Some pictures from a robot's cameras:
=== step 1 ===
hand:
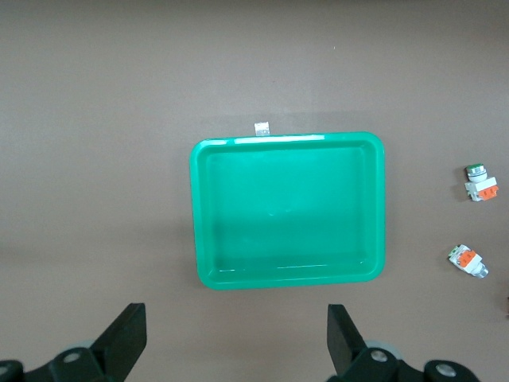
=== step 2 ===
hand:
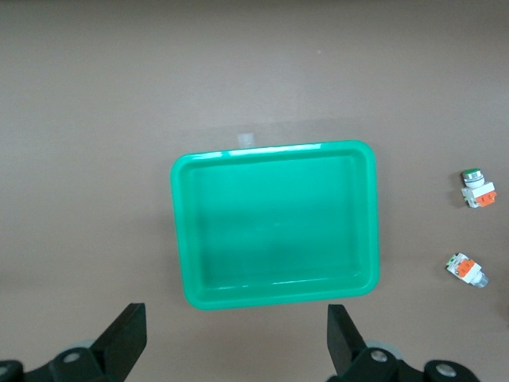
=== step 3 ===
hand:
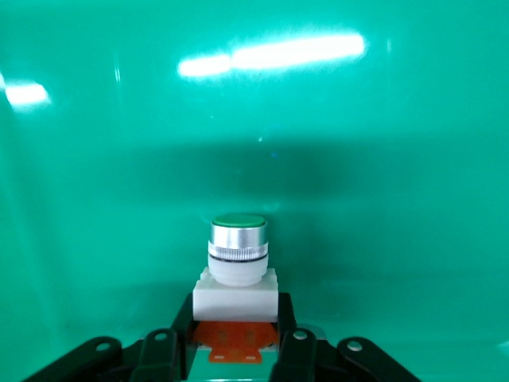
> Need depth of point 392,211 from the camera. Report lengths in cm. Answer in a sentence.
The depth is 14.9 cm.
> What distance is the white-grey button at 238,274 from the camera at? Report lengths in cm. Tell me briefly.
Maybe 12.4 cm.
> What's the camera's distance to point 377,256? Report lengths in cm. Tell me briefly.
15.5 cm from the camera.
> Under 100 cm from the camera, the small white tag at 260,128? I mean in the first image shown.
yes
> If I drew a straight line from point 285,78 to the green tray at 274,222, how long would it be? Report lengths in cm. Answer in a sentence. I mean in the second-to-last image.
My estimate is 24.1 cm.
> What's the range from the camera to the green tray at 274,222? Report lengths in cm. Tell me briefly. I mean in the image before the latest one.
53.2 cm or so.
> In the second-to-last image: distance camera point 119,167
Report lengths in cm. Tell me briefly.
Estimated at 51.4 cm.
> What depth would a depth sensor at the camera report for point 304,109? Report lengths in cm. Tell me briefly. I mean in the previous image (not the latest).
51.2 cm or so.
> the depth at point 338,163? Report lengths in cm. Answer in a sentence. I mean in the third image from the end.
The camera is 55.1 cm from point 338,163.
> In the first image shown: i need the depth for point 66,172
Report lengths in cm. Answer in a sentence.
It's about 53.9 cm away.
